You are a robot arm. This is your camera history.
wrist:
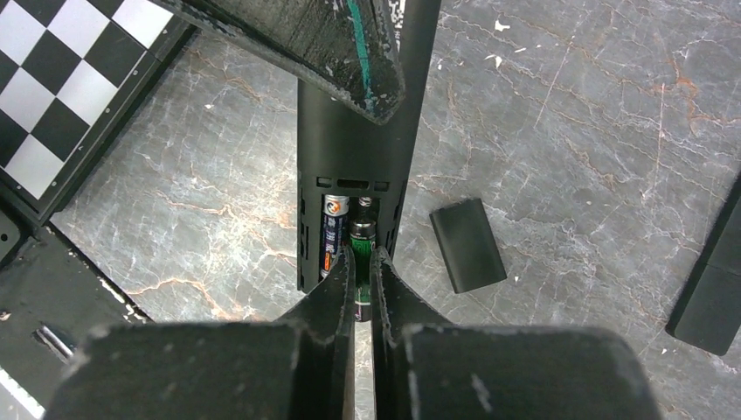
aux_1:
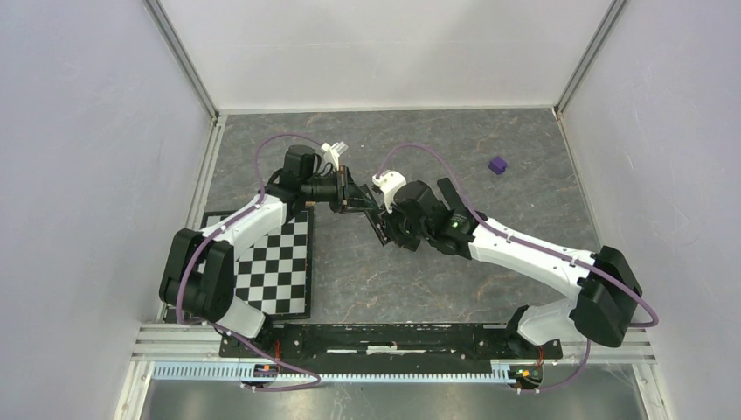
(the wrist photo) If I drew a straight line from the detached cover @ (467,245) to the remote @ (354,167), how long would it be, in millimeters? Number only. 173
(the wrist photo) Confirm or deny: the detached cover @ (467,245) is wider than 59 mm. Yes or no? No
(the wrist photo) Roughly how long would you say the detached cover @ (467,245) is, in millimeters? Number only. 63
